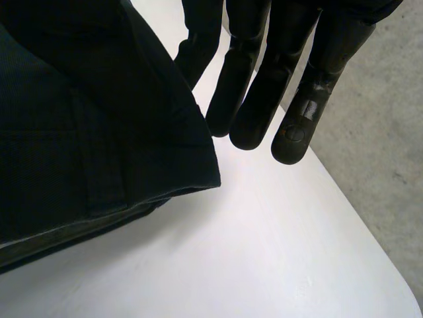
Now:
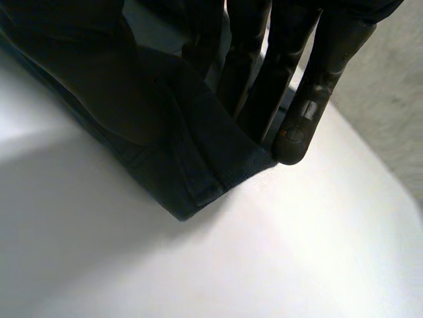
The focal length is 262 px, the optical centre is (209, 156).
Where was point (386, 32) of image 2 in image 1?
[390, 101]
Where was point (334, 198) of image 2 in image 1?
out of view
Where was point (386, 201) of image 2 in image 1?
[382, 308]
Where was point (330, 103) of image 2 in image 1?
[323, 168]
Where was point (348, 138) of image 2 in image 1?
[341, 215]
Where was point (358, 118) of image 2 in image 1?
[353, 189]
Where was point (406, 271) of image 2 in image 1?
out of view
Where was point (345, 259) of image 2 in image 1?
out of view
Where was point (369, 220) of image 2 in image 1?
out of view
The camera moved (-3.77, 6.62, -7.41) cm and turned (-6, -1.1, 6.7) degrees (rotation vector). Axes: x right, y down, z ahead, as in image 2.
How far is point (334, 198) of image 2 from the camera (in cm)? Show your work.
In image 1: out of view, so can't triangulate
Depth by eye ≈ 31.1 cm
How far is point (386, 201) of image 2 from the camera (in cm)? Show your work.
In image 1: (382, 308)
Lens distortion: small
Without the rotation = (382, 308) rotated by (6, 1.1, -6.7) degrees = (395, 255)
Parallax in y = 255 − 201 = 54 px
Pixels from centre = 255 − 156 = 99 px
Depth = (focal length × move down − pixels from centre × move ahead) ÷ parallax = (262 × 6.62 − 99 × (-7.41)) ÷ 54 = (1734.44 − (-733.59)) ÷ 54 = 2468.03 ÷ 54 = 45.7 cm
